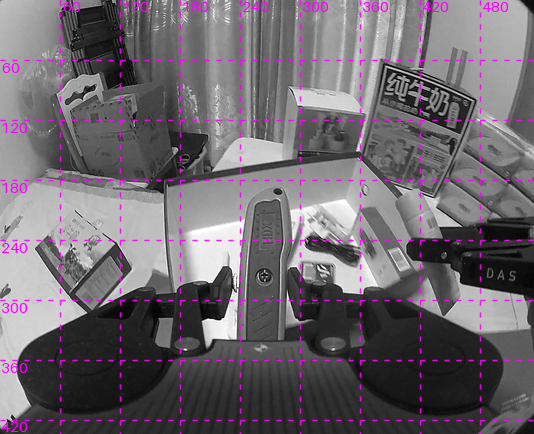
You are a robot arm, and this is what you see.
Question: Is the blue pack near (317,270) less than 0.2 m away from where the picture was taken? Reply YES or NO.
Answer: NO

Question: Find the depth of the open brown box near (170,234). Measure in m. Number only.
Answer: 0.298

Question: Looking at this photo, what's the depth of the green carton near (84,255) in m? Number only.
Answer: 0.543

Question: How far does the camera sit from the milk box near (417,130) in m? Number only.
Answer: 0.441

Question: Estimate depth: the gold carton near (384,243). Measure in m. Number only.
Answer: 0.343

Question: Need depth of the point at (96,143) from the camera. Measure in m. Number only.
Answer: 0.929

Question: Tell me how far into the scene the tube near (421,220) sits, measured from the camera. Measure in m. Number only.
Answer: 0.177

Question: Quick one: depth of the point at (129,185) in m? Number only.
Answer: 0.957

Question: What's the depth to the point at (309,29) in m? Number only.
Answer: 1.042

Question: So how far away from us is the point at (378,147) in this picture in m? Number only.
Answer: 0.510

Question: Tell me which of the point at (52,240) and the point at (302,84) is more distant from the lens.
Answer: point at (302,84)

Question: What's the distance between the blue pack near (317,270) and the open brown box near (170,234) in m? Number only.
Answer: 0.207

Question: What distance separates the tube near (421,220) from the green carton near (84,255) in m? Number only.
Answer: 0.722

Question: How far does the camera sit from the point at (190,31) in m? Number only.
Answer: 1.155

